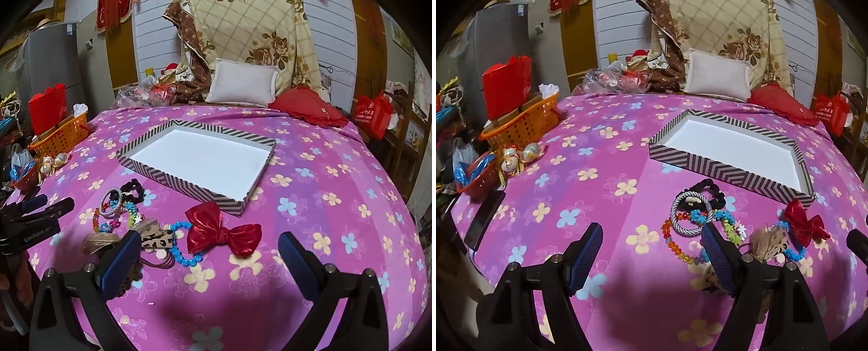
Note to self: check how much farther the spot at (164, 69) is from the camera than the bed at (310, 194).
About 76.4 centimetres further away.

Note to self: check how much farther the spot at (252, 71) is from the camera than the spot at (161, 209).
About 56.1 centimetres further away.

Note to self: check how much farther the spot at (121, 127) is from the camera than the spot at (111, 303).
About 46.5 centimetres further away.

